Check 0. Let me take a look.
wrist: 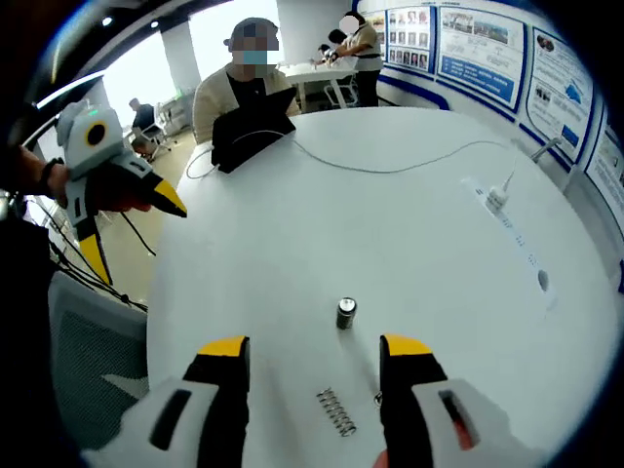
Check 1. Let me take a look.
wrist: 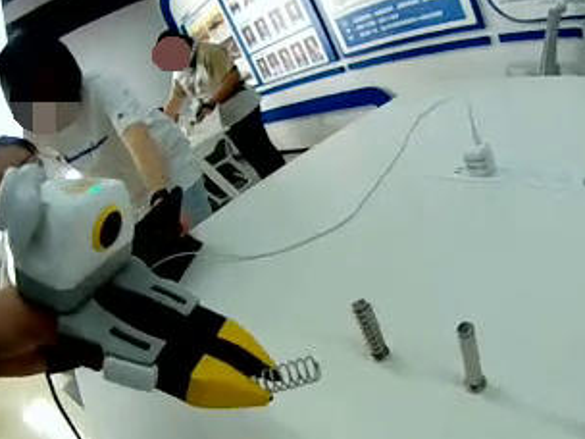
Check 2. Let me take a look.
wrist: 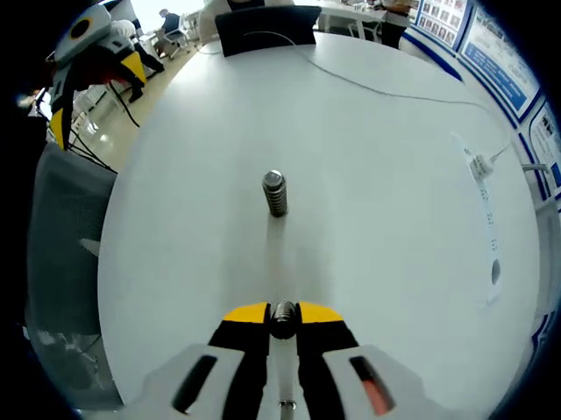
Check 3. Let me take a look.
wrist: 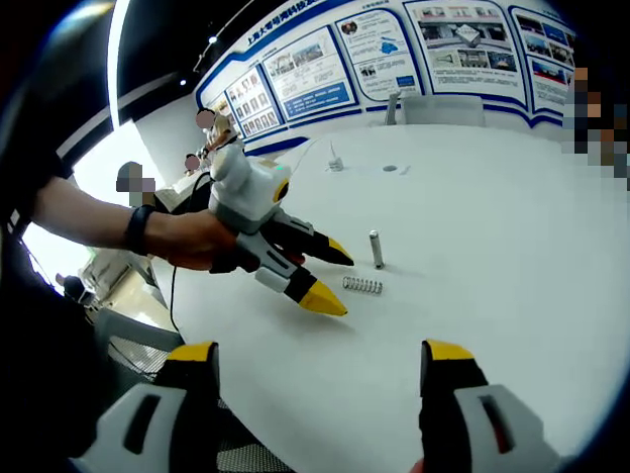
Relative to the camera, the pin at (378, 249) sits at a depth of 263 millimeters.
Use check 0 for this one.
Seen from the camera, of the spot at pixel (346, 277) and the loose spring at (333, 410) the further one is the spot at pixel (346, 277).
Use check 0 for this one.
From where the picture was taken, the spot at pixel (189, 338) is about 189 millimeters away.
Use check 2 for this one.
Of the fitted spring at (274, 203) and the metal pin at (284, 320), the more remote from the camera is the fitted spring.
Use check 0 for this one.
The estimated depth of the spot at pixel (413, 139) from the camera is 418 millimeters.
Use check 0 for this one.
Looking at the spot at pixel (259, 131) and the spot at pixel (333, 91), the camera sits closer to the spot at pixel (259, 131).
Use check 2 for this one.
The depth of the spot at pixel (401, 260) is 147 millimeters.
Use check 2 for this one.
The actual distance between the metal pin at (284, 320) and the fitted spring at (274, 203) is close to 82 millimeters.
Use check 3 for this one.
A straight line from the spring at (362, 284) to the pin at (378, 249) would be 49 millimeters long.
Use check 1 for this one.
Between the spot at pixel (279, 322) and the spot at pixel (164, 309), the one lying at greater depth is the spot at pixel (279, 322).
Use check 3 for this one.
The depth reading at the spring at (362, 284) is 263 millimeters.
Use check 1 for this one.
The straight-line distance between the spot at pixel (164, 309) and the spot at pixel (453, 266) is 275 millimeters.
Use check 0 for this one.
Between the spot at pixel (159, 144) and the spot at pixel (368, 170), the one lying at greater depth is the spot at pixel (159, 144).
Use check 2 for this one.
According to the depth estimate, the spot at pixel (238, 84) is 238 millimeters from the camera.
